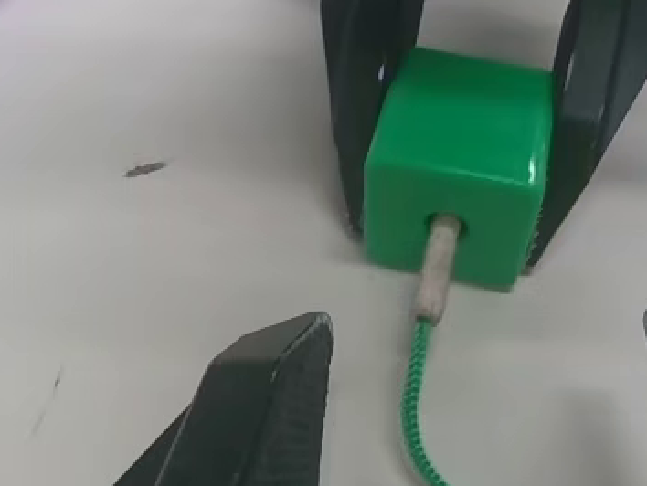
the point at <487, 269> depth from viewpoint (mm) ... 124
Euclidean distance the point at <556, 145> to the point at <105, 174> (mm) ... 86
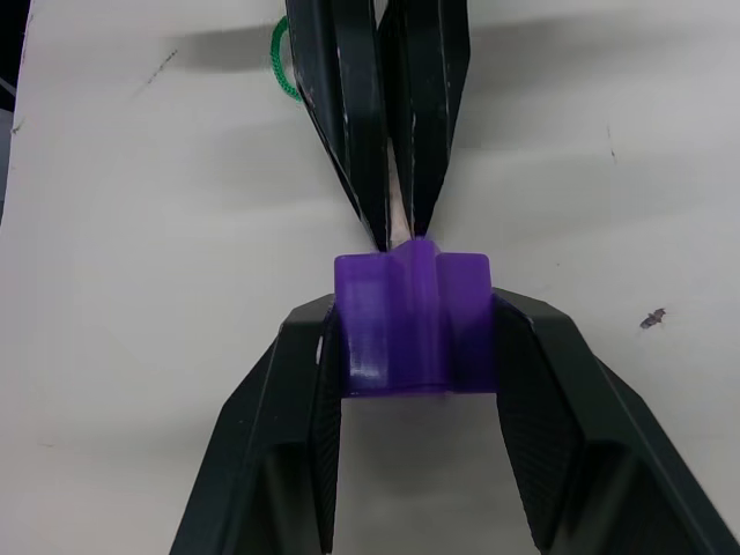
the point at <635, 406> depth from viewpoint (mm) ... 62
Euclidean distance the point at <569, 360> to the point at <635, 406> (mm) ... 10
